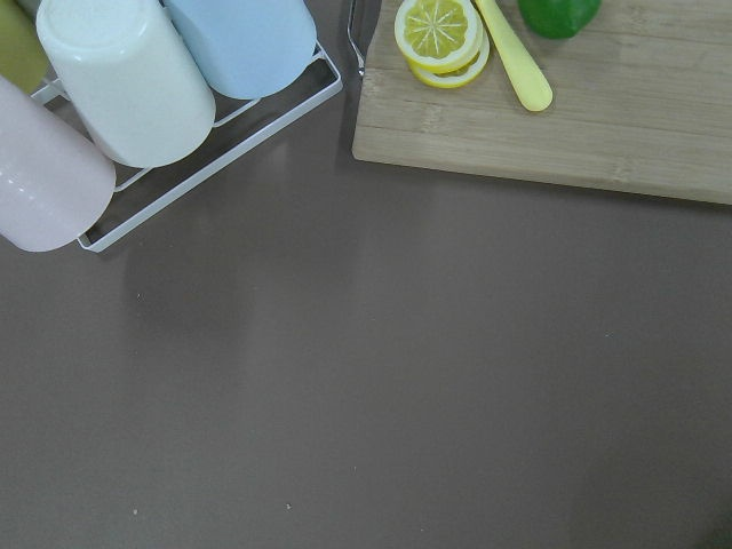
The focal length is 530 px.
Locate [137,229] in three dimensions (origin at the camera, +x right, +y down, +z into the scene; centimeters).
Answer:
(-17.4, -3.7, 40.4)

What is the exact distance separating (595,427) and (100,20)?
1.228 feet

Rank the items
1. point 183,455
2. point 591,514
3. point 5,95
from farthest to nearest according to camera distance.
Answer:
1. point 183,455
2. point 591,514
3. point 5,95

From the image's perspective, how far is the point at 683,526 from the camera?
34.8cm

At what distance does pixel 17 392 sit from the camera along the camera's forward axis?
39.7 cm

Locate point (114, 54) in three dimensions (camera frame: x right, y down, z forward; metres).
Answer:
(-0.119, -0.105, 0.250)

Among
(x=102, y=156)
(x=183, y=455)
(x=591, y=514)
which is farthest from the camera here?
(x=183, y=455)

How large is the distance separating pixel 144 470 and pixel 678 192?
42.3cm

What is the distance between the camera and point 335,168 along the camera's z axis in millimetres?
397

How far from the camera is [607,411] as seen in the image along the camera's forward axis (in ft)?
1.182

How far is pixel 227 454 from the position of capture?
379 millimetres

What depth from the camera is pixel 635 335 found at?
36.5cm

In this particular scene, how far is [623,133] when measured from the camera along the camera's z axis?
36.8 cm

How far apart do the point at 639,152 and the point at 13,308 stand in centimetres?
47.2

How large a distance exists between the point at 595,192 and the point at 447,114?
0.119 m

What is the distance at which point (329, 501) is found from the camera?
0.369 meters

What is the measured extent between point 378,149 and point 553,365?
0.640 feet

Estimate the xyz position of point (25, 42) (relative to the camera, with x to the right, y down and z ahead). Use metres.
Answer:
(-0.204, -0.141, 0.317)

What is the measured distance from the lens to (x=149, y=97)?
0.276m

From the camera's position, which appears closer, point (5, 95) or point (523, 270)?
point (5, 95)

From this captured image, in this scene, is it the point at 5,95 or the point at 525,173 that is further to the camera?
the point at 525,173

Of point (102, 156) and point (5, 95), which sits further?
point (102, 156)

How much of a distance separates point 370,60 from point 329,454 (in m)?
0.285
